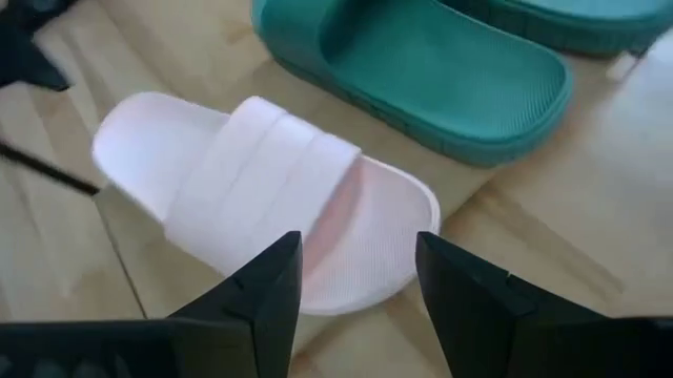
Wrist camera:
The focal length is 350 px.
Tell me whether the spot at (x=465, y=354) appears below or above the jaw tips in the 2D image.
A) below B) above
A)
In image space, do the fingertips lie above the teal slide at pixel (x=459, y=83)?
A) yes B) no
B)
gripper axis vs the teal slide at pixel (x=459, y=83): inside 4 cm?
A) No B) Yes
A)
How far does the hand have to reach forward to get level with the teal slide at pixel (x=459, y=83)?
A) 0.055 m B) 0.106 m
B)
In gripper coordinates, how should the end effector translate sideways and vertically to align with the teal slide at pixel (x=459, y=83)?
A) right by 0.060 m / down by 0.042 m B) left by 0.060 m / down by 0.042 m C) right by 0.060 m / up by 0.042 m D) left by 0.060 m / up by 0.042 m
C)
